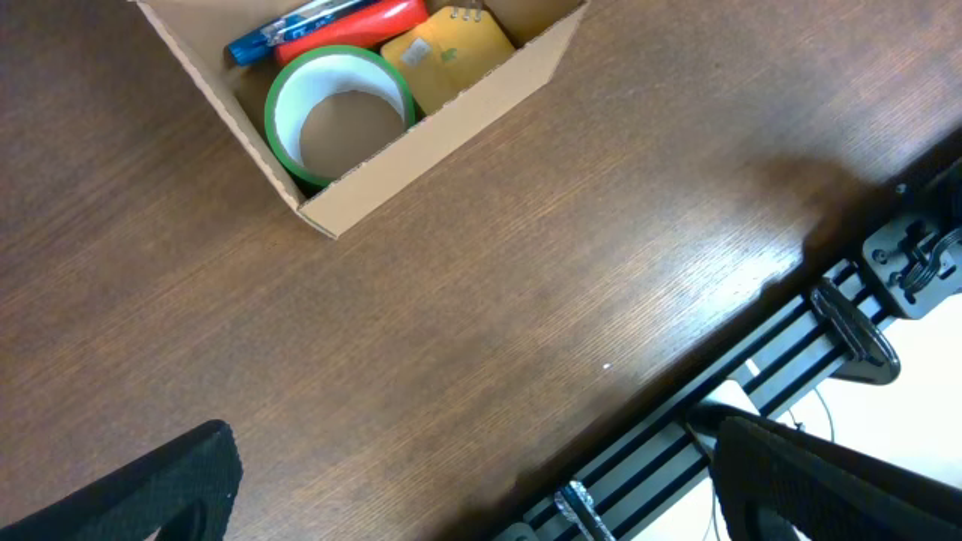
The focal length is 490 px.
How far does the blue pen sit from the gripper fingertips? A rough figure will do. Reply in plain English.
I estimate 0.31 metres.
Let me know the depth of the green tape roll. A rough figure will do. Reply in plain English.
Roughly 0.31 metres from the viewpoint.
Should the TCP slide left or right to align with the green tape roll? Reply in plain English.
Left, that's it.
